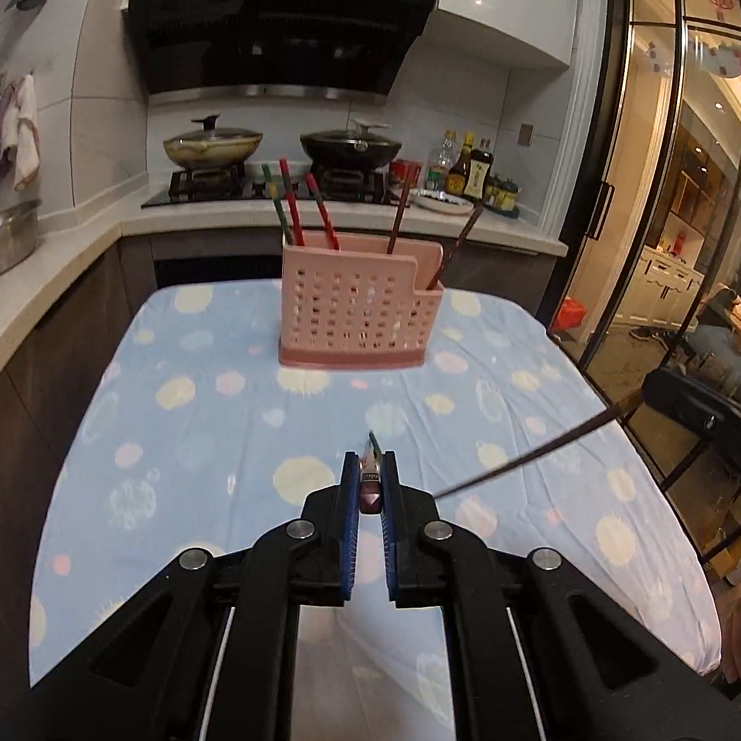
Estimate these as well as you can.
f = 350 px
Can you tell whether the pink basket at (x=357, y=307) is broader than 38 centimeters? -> no
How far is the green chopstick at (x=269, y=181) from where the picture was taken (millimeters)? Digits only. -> 318
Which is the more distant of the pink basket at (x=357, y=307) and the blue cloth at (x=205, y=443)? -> pink basket
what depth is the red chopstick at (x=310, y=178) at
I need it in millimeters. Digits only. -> 343
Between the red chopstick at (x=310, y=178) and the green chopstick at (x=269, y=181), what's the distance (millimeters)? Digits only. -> 49
